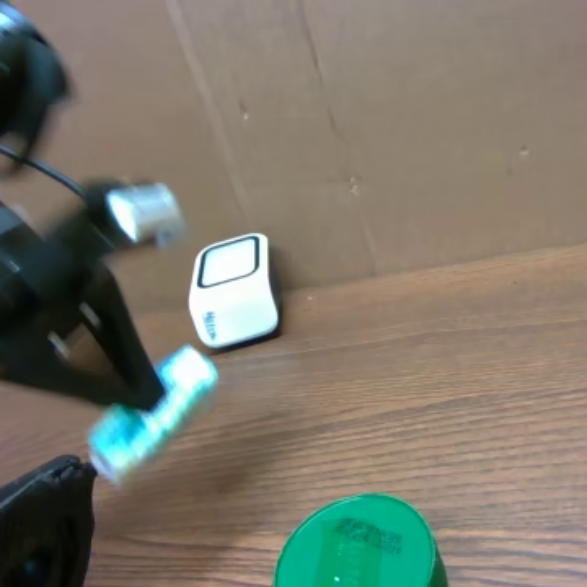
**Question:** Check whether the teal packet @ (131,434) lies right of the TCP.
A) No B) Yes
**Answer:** A

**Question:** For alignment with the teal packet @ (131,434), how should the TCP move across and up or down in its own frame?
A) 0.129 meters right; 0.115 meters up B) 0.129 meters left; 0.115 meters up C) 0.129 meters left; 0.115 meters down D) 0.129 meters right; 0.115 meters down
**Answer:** C

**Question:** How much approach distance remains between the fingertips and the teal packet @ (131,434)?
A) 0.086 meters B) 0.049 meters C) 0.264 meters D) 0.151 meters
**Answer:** D

